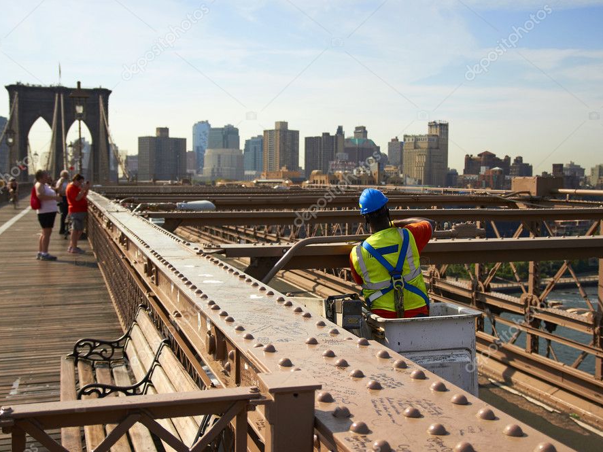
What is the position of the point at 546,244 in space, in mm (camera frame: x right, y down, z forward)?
(2326, 174, 6455)

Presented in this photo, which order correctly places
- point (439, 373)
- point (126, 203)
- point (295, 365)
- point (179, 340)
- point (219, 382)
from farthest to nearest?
point (126, 203), point (179, 340), point (439, 373), point (219, 382), point (295, 365)

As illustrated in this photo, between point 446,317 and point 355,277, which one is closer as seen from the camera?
point 446,317

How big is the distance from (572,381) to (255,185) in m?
33.1

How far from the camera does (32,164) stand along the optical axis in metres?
76.9

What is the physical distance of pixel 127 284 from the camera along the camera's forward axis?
781 centimetres

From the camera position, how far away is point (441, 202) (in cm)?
1461

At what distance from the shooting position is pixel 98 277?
37.9 feet

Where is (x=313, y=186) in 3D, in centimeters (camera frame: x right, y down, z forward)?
(59, -191, 3284)

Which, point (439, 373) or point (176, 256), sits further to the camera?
point (176, 256)

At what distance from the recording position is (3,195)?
130ft

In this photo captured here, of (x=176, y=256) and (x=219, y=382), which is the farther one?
(x=176, y=256)

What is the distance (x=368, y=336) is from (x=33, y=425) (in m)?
2.26

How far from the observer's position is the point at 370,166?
5619 centimetres

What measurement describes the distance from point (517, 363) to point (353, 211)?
14.5ft

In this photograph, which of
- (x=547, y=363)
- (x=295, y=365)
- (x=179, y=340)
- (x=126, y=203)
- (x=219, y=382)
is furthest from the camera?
(x=126, y=203)

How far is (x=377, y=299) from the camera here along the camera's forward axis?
4594 millimetres

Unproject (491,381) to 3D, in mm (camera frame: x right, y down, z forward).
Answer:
(3495, 2859, 12472)

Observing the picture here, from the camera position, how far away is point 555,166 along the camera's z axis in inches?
706

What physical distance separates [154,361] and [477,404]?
3122mm

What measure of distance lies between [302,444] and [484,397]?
1058 cm

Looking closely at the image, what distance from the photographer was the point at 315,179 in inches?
2274

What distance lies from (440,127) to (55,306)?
223 feet
